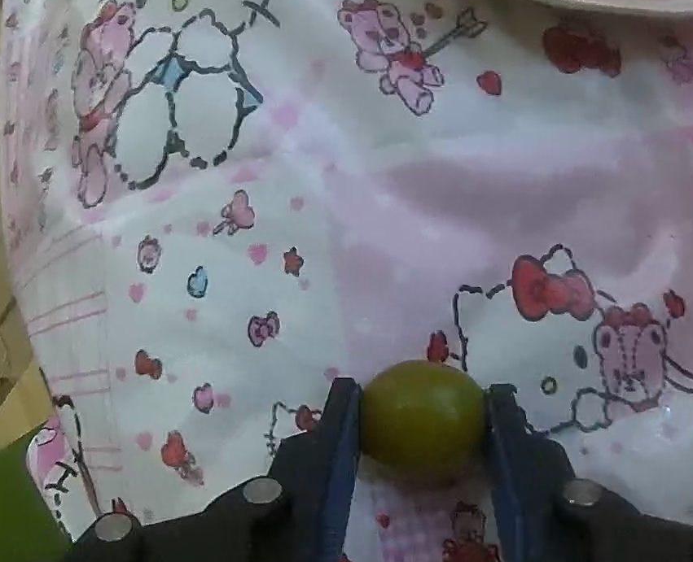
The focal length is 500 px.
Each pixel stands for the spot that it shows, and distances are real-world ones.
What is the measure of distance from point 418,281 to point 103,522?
0.319 feet

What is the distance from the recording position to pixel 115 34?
15.9cm

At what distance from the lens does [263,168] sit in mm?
140

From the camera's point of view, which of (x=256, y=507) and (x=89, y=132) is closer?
(x=256, y=507)

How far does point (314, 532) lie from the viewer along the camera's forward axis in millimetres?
74

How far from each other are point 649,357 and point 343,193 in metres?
0.10

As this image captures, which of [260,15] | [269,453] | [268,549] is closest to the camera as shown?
[268,549]

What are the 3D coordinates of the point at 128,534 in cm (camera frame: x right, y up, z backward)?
(-3.7, -4.1, -7.0)

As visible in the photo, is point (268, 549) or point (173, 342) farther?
point (173, 342)

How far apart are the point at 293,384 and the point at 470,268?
0.06m

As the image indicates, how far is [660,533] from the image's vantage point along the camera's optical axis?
0.06 meters

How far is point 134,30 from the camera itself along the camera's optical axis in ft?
0.52

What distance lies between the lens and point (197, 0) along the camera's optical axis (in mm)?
153

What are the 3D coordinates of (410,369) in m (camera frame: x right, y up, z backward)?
(0.015, -0.021, -0.115)

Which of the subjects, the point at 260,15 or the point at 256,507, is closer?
the point at 256,507

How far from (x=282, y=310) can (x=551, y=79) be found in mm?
111

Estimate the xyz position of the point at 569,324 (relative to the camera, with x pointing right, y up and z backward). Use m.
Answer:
(0.061, -0.012, -0.127)

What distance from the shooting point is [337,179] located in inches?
5.48

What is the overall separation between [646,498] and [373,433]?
0.07 meters

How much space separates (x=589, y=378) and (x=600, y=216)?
0.05m

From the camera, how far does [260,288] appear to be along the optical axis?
0.440 feet

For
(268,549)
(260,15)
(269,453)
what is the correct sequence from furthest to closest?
1. (260,15)
2. (269,453)
3. (268,549)

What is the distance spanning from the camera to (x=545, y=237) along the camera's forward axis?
0.442 feet
